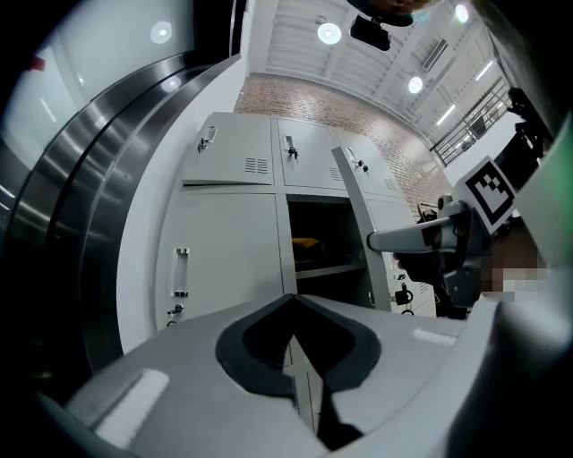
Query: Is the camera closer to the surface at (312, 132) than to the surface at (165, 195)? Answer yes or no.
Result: No
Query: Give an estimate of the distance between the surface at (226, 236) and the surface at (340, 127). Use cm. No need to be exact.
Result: 202
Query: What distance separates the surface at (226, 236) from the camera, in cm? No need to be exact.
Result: 30
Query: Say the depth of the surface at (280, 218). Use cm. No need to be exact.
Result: 34
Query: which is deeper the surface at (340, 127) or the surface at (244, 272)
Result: surface at (340, 127)
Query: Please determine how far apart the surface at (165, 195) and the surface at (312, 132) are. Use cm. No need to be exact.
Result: 62
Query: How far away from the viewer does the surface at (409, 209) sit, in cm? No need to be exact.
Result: 49
